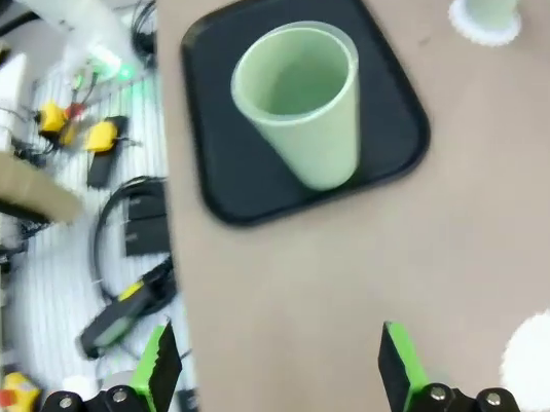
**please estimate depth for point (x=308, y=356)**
~337 millimetres

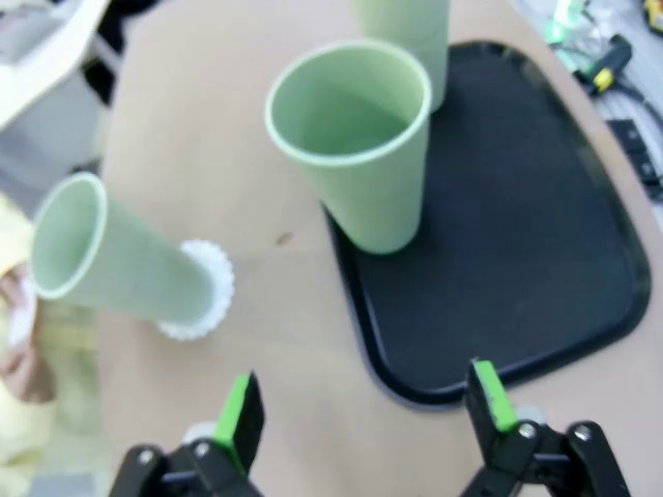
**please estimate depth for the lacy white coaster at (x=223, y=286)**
~347 millimetres

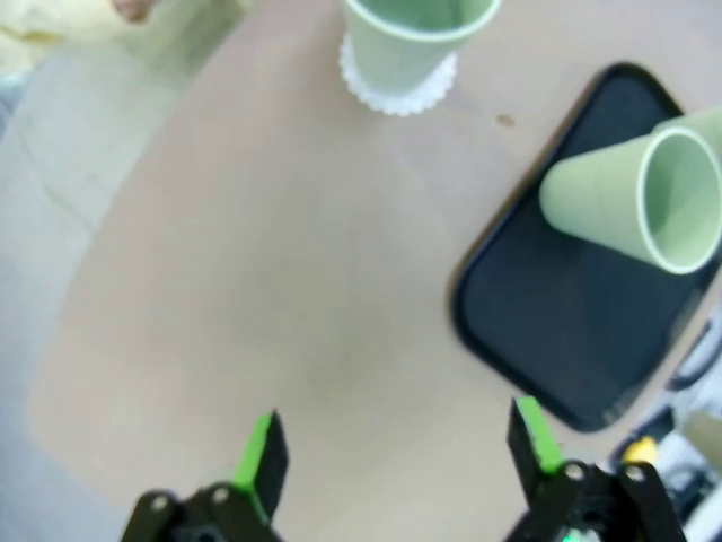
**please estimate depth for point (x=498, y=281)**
~365 millimetres

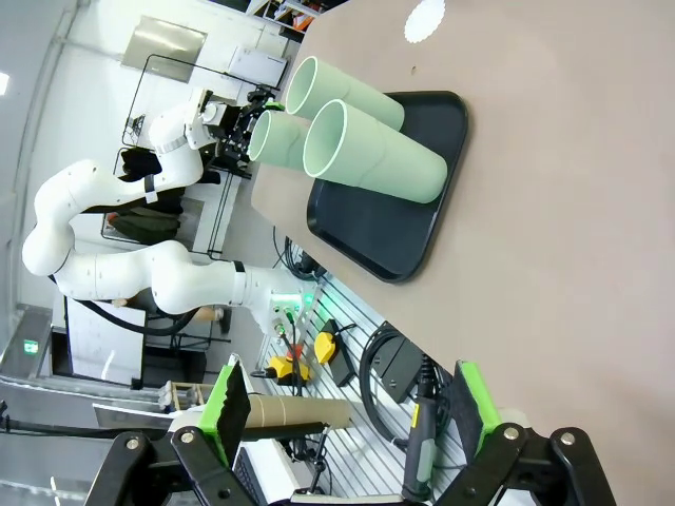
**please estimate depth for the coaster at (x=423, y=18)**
~499 millimetres

